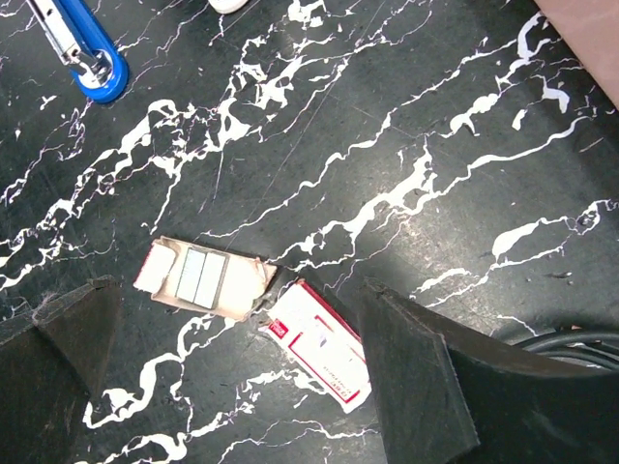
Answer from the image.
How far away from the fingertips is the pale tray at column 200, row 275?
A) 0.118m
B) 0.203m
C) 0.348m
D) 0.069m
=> A)
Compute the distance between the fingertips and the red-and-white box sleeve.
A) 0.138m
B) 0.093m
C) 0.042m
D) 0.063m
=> B)
